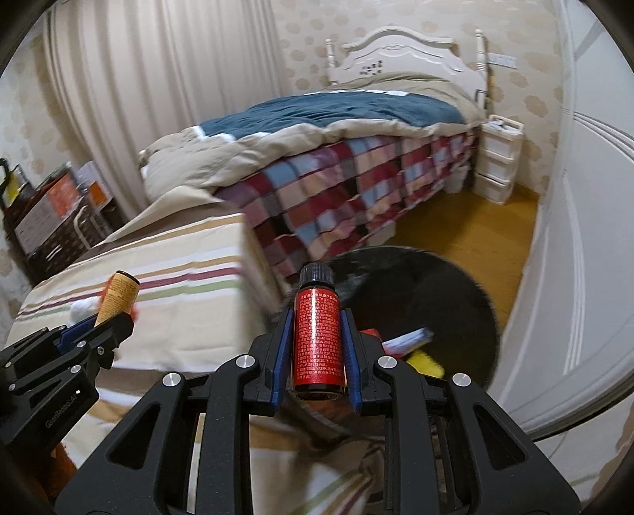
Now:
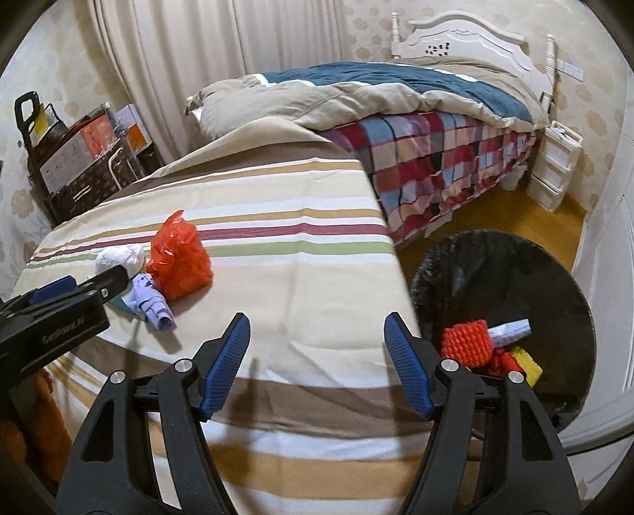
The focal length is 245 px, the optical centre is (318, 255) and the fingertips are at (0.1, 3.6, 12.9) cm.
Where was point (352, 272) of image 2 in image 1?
[208, 303]
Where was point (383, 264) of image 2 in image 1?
[228, 296]
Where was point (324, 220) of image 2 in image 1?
[201, 269]
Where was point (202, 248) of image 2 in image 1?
[134, 296]
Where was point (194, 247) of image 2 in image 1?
[128, 296]
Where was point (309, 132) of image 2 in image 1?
[206, 196]
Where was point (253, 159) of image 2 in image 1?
[171, 223]
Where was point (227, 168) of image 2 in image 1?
[154, 232]
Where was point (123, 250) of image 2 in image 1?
[86, 302]
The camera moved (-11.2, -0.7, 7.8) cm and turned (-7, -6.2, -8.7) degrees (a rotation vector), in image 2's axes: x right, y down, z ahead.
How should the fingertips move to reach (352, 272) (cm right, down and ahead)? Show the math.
Match in image 1: (208, 303)
Lens distortion: too large to triangulate
Depth by eye ~ 16.2 cm
Right of the camera = (x - centre x) * depth / focal length = (352 - 318) * 16.2 / 245 = 2.2 cm
Down from the camera = (y - centre y) * depth / focal length = (272 - 255) * 16.2 / 245 = 1.1 cm
From the fingertips = (right, down, depth) - fingertips = (2.2, 1.1, 16.2) - (0.1, 3.6, 12.9) = (2.1, -2.5, 3.3) cm
If I closed now, would that point be between the fingertips? no
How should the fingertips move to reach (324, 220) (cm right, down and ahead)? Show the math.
Match in image 1: (201, 269)
Lens distortion: too large to triangulate
Depth by eye ~ 20.1 cm
Right of the camera = (x - centre x) * depth / focal length = (324 - 318) * 20.1 / 245 = 0.5 cm
Down from the camera = (y - centre y) * depth / focal length = (220 - 255) * 20.1 / 245 = -2.9 cm
From the fingertips = (right, down, depth) - fingertips = (0.5, -2.9, 20.1) - (0.1, 3.6, 12.9) = (0.4, -6.5, 7.2) cm
If I closed now, would that point be between the fingertips? no
